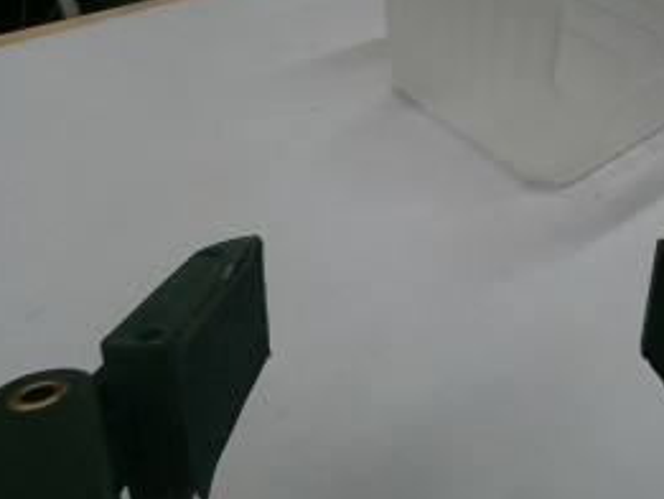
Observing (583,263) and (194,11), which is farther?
(194,11)

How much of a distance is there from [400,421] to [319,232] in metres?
0.092

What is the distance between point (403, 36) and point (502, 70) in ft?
0.227

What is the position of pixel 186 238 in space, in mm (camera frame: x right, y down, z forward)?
(-60, -5, 244)

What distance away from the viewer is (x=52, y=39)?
0.376 m

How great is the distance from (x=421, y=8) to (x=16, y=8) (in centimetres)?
165.3

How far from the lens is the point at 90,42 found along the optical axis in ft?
1.219

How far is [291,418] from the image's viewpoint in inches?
7.18

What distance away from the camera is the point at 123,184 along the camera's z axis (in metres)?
0.271

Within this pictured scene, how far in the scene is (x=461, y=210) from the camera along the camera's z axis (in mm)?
243

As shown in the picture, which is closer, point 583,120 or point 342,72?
point 583,120

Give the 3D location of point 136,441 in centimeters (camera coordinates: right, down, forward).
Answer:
(-2.4, 2.4, 7.1)

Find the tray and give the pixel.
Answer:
(601, 52)

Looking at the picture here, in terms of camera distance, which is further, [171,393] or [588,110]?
[588,110]

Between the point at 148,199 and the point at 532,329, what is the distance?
0.582 ft

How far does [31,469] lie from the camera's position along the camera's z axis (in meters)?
0.057

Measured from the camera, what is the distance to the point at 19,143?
0.300 meters

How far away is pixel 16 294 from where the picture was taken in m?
0.230
